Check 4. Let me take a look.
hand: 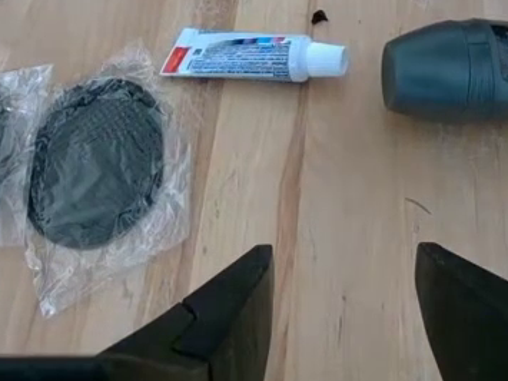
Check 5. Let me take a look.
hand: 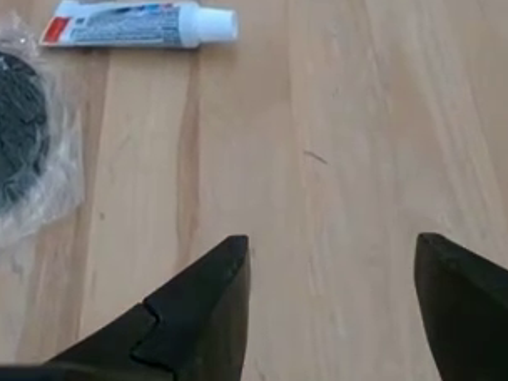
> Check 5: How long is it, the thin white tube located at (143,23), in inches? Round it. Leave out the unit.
4
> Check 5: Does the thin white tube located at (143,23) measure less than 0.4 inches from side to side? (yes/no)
no
